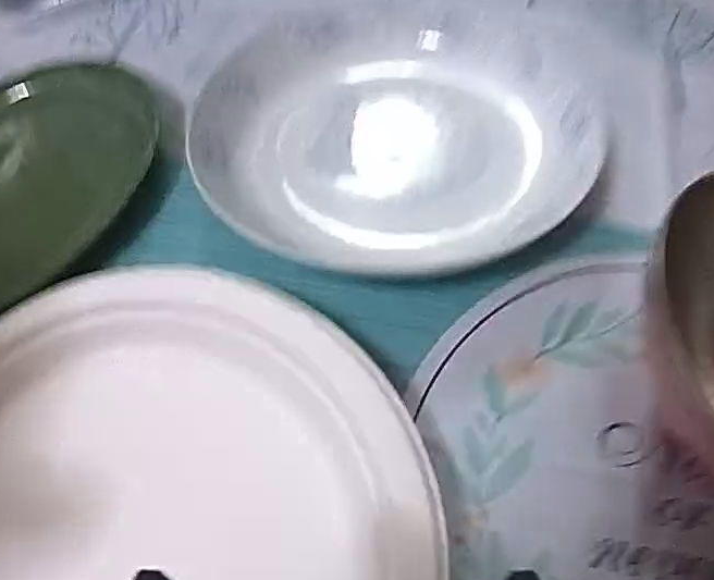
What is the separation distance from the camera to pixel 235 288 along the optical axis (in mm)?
242

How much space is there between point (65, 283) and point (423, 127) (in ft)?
0.575

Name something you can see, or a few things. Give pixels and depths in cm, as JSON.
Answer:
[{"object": "green plate", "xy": [17, 195], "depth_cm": 30.9}, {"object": "pale patterned plate", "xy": [397, 150], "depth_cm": 29.6}, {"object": "white plate", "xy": [159, 531], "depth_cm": 21.0}, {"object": "printed round mat", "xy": [539, 445], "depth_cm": 21.7}]

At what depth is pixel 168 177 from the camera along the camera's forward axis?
304mm

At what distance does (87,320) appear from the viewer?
0.246 meters

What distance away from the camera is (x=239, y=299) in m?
0.240

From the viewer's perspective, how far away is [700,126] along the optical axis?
0.297 metres

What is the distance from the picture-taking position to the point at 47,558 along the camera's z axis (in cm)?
20.7

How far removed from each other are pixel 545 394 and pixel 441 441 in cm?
4.2

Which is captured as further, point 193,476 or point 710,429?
point 193,476

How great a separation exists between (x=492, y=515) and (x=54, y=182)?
25.7cm

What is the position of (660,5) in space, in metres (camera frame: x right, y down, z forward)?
(0.185, -0.184, 0.358)

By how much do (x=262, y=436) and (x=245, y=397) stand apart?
0.64 inches

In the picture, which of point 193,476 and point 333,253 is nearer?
point 193,476

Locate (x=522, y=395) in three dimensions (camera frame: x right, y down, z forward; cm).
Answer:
(5.9, 3.6, 22.8)

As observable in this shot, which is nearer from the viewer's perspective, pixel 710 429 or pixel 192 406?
pixel 710 429

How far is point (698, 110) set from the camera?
0.303 meters

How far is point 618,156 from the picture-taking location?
288 mm
